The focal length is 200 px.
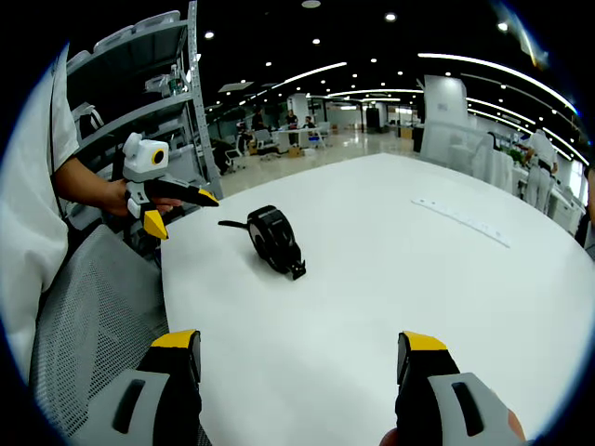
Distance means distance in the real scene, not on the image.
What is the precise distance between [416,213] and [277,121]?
6.362 m

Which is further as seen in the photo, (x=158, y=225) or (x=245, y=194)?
(x=245, y=194)

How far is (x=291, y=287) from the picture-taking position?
10.50 inches

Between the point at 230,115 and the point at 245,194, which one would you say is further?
the point at 230,115

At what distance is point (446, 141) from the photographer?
75.6cm

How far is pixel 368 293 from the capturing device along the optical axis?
0.232 meters

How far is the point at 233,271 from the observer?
313 millimetres

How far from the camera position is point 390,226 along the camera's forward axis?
14.20 inches

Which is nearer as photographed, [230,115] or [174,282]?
[174,282]

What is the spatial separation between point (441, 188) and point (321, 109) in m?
6.126

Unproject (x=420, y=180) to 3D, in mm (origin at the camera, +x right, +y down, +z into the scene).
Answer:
(416, -189, 574)

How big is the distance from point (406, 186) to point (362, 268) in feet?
1.333

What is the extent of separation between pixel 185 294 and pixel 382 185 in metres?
0.585

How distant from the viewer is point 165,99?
63.8 cm

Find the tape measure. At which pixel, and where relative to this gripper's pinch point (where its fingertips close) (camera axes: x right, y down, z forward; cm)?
(274,239), offset (-4.1, -5.6, 15.3)

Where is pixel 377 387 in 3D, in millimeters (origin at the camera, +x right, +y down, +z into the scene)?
(72, 142, 131)

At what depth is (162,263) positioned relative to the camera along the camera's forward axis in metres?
0.359

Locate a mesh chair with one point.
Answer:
(79,324)

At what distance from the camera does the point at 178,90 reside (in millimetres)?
685
